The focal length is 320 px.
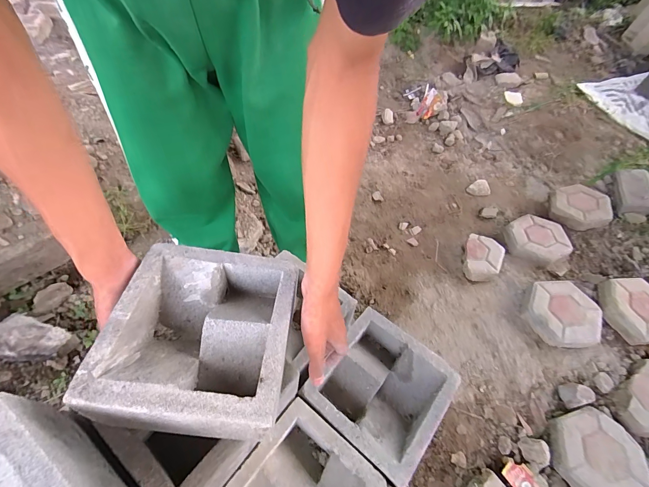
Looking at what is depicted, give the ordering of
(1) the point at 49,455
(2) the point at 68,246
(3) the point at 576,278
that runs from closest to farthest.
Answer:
(1) the point at 49,455, (2) the point at 68,246, (3) the point at 576,278

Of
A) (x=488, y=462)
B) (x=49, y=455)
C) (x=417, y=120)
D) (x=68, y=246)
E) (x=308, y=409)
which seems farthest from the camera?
(x=417, y=120)

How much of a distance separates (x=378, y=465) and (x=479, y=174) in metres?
1.231

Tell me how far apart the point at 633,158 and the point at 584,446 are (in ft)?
3.753

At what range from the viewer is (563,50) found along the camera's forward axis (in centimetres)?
179.0

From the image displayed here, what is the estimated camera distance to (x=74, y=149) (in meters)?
0.326

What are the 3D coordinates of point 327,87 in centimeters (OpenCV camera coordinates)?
(0.3, -15.4, 31.2)

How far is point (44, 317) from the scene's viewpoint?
850mm

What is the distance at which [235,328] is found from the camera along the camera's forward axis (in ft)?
1.214

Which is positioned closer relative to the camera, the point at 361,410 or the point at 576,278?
the point at 361,410

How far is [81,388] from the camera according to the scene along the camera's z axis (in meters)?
0.304

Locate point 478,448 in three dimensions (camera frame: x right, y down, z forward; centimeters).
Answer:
(38.8, 51.5, 80.4)

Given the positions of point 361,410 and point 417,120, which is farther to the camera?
point 417,120

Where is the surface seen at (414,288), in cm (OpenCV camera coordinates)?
(30.0, 15.1, 106.2)

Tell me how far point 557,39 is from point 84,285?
2.404m

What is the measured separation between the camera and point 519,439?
80.4 cm

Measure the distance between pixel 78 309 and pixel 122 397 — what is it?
2.516ft

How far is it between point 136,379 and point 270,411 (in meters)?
0.138

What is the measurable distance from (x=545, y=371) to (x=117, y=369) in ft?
3.378

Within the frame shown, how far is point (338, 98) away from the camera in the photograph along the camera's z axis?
0.315 m

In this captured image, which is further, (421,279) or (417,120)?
(417,120)

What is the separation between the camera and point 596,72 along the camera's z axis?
1.655m

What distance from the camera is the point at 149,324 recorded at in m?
0.394
